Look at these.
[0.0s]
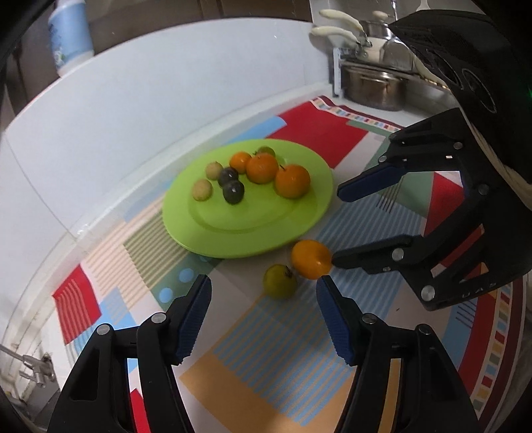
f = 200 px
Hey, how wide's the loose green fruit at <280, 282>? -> 2.9 cm
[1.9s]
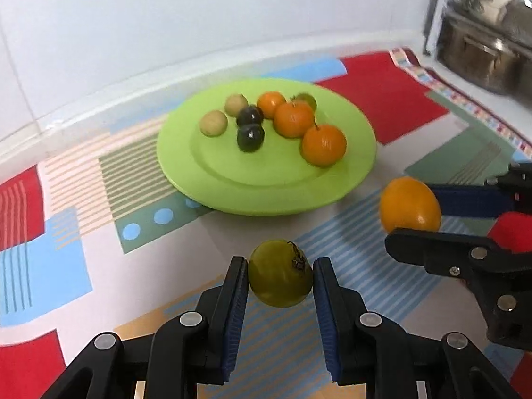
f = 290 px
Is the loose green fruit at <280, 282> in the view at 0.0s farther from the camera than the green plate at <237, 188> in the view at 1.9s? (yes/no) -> No
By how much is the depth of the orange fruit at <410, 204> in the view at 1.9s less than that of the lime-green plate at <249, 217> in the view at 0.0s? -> 9.9 cm
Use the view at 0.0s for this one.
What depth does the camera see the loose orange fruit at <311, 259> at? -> 16.1 cm
